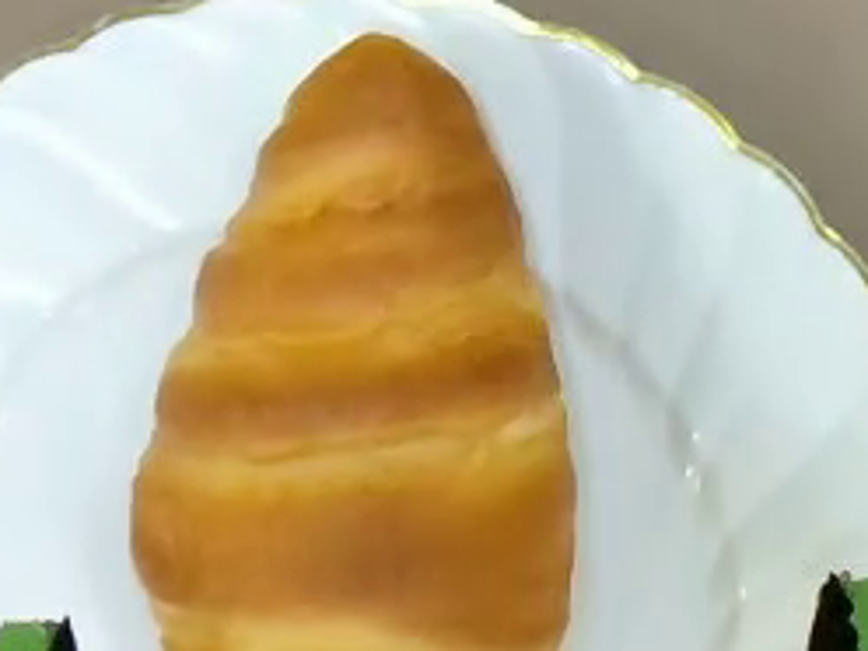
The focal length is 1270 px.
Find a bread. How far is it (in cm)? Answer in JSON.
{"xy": [358, 491], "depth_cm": 17.1}
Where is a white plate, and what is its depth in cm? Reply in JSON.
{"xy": [775, 351], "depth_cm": 19.8}
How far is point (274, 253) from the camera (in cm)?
18.4
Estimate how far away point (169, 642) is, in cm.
18.7
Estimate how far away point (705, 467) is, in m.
0.203
